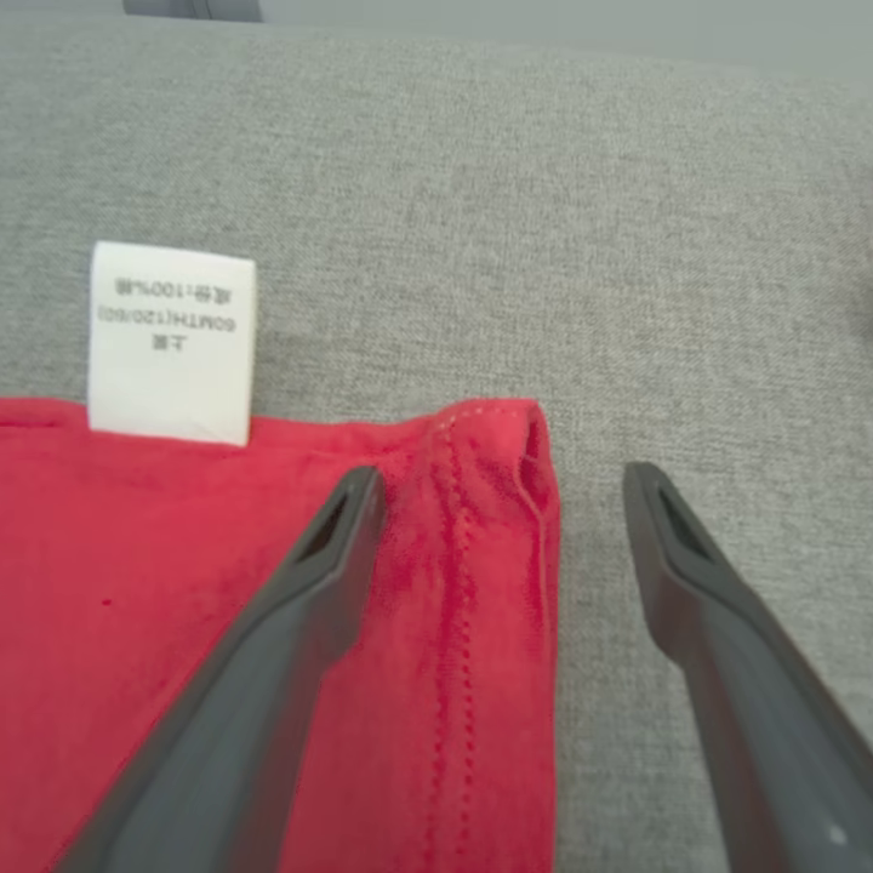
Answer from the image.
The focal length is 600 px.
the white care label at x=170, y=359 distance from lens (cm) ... 10.3
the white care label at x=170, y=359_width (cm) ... 2.7
